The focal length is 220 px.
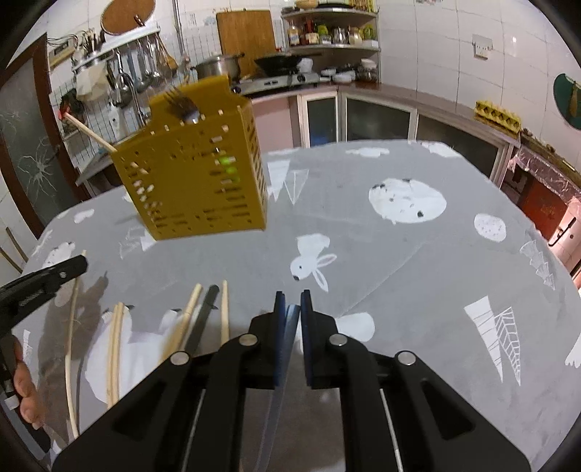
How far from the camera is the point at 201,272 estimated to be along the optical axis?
0.682ft

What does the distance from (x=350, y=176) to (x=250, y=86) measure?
98.6 centimetres

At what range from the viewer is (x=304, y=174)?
1.028 ft

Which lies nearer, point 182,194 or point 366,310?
point 366,310

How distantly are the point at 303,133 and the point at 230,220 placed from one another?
1184 millimetres

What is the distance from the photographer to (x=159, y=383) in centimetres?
4.7

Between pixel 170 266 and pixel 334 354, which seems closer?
pixel 334 354

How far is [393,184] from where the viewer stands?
280 mm

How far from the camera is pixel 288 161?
0.345 m

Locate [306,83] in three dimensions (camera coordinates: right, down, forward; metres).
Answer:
(0.090, -0.920, 1.096)

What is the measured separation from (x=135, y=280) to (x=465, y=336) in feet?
1.078

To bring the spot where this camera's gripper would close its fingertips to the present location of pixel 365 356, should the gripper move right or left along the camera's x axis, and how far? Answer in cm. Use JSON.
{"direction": "right", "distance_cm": 2.3}

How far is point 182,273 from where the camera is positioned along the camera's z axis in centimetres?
20.8

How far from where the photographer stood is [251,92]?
0.967 metres

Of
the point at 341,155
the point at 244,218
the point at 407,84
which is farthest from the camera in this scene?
the point at 407,84

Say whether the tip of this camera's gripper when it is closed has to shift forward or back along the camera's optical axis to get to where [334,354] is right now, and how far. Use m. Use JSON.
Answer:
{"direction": "back", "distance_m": 0.060}

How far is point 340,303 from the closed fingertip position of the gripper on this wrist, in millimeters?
58

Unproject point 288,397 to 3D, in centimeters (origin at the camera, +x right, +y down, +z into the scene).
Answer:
(-0.2, 10.6, 12.3)

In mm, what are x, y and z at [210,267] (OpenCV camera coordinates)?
(-81, 29, 211)

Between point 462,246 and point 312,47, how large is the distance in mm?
1757

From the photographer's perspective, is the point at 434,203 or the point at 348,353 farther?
the point at 434,203

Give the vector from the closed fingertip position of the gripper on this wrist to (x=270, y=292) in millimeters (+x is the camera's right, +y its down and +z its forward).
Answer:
(-19, 9, 57)

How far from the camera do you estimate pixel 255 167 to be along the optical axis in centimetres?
21.1

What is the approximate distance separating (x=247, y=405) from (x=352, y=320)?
0.100 metres

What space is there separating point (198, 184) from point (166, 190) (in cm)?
3.9

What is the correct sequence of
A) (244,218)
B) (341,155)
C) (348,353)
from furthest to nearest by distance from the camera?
(341,155)
(244,218)
(348,353)

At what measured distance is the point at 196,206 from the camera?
22.2 centimetres
